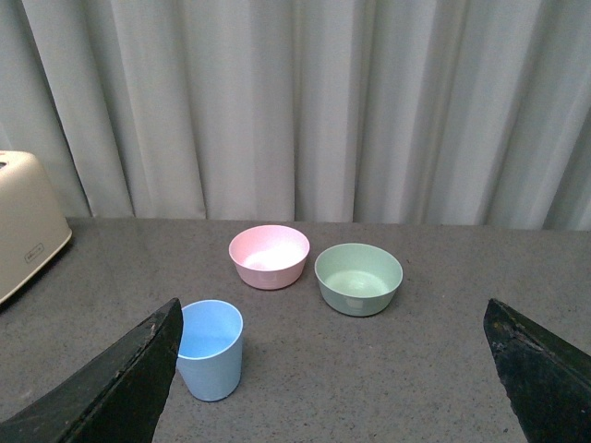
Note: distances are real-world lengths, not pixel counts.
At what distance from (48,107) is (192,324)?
1.583ft

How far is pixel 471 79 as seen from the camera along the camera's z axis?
599 millimetres

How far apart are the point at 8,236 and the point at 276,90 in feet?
1.451

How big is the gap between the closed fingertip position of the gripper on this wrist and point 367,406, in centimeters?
32.9

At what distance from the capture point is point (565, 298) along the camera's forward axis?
0.519 m

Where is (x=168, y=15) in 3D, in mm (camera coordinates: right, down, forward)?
(-186, -307, 531)

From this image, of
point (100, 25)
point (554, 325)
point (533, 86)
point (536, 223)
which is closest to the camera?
point (554, 325)

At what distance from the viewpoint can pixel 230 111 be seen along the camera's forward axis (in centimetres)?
60.6

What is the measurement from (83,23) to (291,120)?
13.55 inches

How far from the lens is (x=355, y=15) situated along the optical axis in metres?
0.524

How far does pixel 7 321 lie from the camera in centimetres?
48.8

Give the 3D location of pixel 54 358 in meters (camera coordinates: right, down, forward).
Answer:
(-0.288, 0.159, 0.435)

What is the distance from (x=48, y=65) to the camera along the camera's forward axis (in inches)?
21.60

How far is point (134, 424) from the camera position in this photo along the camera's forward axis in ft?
0.249

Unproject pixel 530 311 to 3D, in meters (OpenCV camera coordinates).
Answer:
(0.319, 0.116, 0.496)

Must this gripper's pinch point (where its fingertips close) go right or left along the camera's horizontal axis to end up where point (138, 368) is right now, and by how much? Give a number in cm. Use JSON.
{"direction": "left", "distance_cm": 4.1}

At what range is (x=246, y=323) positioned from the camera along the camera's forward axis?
480 millimetres

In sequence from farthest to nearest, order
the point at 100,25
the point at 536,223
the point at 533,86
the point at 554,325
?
the point at 536,223 > the point at 533,86 > the point at 100,25 > the point at 554,325

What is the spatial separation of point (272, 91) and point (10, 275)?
0.467 m

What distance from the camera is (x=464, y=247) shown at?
63.2 centimetres

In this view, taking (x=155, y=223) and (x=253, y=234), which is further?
(x=155, y=223)

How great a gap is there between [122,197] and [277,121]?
34.0 cm

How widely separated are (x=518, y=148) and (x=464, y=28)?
9.30 inches

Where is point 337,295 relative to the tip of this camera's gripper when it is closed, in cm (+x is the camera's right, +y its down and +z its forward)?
(4.6, 6.8, 37.5)

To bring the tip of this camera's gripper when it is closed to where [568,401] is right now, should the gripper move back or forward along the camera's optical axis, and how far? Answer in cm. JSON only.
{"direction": "back", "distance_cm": 2.8}

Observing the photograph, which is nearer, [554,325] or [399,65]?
[554,325]

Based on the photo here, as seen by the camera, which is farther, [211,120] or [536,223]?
[536,223]
